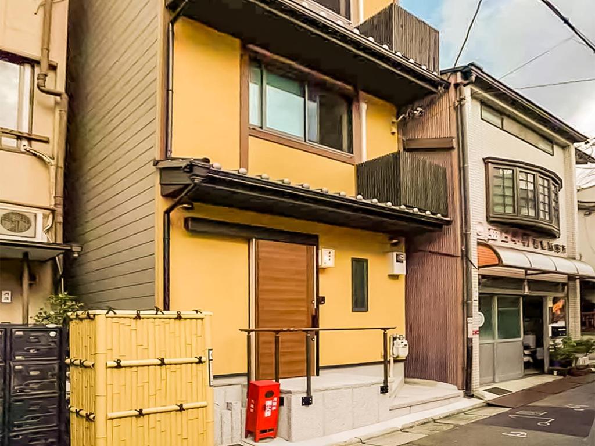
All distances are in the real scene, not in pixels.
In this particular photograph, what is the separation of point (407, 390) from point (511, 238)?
4647 millimetres

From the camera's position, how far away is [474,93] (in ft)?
40.0

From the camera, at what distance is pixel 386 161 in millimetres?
10453

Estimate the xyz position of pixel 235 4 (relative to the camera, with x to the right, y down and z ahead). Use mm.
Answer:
(-870, -3046, 8062)

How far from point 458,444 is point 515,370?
20.7 ft

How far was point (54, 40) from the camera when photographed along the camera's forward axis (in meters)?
10.2

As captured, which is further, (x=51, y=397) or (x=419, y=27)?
(x=419, y=27)

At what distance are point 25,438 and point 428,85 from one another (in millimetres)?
8958

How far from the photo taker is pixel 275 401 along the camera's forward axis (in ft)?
25.2

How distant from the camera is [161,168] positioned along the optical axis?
7656 millimetres

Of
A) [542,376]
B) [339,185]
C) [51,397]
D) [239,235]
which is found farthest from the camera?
[542,376]

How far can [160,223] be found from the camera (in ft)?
25.2

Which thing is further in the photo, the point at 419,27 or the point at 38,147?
the point at 419,27

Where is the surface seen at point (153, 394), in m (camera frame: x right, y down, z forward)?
(-1.58, 1.87, 6.32)

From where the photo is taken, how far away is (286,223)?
920cm

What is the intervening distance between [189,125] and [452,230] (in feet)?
19.5

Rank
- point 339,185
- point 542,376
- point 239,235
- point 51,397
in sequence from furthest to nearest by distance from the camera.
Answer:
point 542,376 → point 339,185 → point 239,235 → point 51,397

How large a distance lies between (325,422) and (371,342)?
2.79 metres

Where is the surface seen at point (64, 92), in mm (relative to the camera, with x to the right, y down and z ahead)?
(-4085, -2290, 10164)

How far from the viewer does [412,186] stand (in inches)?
421

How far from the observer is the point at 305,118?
9953 mm

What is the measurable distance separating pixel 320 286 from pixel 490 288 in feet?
15.8

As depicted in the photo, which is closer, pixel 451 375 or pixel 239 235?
pixel 239 235
